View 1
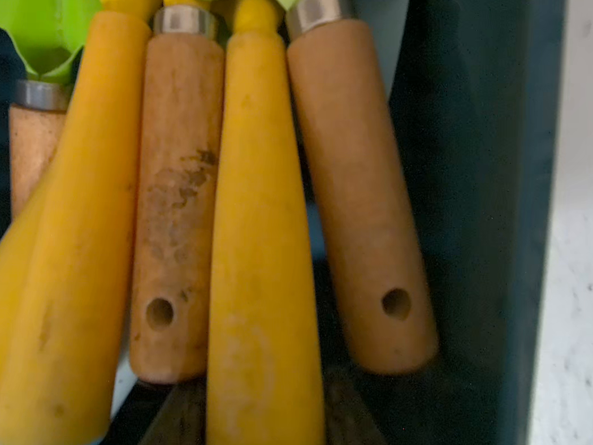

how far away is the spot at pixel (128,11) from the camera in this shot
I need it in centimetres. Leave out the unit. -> 9.2
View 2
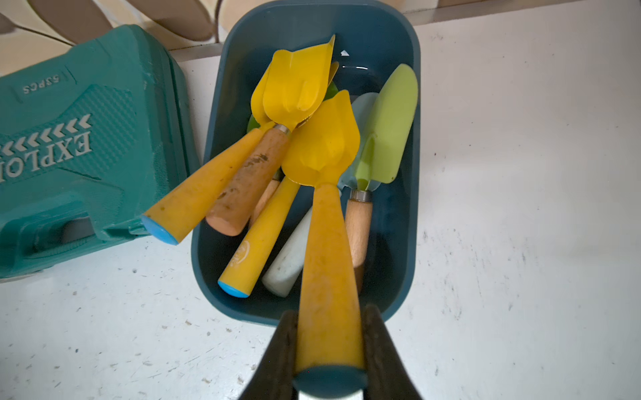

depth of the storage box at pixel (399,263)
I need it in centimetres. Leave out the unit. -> 16.9
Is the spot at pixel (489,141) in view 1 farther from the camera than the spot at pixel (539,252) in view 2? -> No.
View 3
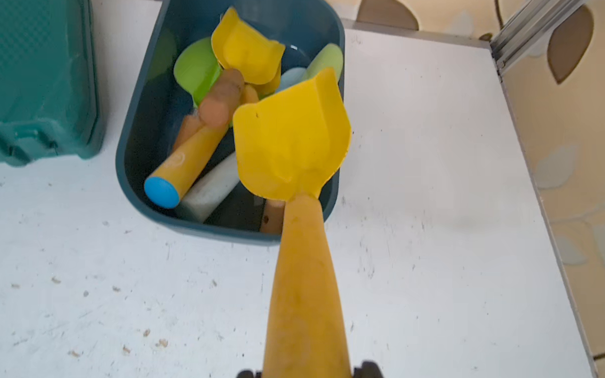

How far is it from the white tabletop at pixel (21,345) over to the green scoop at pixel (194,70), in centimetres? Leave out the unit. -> 24.8
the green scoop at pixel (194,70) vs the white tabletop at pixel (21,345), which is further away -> green scoop
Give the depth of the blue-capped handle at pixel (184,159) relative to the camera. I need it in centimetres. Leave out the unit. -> 25.8
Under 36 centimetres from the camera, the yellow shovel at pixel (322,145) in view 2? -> Yes.
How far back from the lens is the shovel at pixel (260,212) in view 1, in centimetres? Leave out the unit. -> 8.3
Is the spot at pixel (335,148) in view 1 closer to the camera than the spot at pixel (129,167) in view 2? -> Yes.
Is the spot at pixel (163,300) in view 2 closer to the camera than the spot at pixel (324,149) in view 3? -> No.
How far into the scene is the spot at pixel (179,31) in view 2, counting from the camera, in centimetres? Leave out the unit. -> 25.9
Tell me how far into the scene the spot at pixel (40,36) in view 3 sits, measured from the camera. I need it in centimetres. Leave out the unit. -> 26.7
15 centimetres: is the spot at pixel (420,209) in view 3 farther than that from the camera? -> Yes.
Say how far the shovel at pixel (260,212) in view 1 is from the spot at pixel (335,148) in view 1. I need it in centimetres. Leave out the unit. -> 2.3
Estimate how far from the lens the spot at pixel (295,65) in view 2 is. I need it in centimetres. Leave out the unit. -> 19.4
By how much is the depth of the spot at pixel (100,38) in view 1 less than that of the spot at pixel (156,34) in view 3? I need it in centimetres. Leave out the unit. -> 19.3
